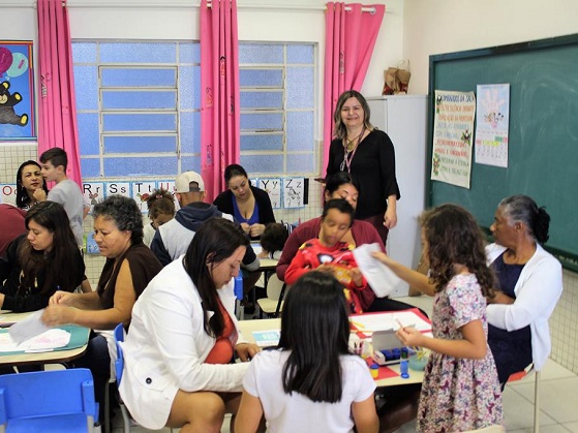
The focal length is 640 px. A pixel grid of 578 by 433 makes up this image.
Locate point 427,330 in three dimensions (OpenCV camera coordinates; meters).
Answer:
(0.67, 0.55, 3.07)

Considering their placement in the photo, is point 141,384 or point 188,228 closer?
point 141,384

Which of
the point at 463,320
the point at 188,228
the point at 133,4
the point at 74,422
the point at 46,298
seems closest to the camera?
the point at 463,320

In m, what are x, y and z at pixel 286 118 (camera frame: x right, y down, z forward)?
(-0.02, -1.05, 6.79)

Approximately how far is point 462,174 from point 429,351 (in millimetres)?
3062

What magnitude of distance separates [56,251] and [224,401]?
4.62 feet

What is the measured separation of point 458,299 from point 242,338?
3.51 ft

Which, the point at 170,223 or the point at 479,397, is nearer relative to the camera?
the point at 479,397

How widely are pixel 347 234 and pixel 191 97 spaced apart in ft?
11.0

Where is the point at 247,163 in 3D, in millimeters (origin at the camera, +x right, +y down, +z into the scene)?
(-443, -565, 6806)

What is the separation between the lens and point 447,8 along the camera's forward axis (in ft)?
19.3

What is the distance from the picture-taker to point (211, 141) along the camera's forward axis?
636cm

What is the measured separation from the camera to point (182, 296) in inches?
98.0

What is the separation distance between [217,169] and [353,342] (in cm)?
388

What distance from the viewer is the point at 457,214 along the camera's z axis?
241 centimetres

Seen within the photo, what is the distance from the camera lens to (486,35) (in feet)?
17.3

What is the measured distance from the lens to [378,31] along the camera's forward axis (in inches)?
260

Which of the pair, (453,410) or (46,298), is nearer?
(453,410)

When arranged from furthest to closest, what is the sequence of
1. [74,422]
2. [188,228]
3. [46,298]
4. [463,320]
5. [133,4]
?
[133,4]
[188,228]
[46,298]
[74,422]
[463,320]

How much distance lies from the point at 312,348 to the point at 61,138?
4.89m

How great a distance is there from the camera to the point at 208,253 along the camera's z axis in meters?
2.53

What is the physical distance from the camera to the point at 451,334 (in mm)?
2464

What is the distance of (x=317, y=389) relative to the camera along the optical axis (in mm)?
1935
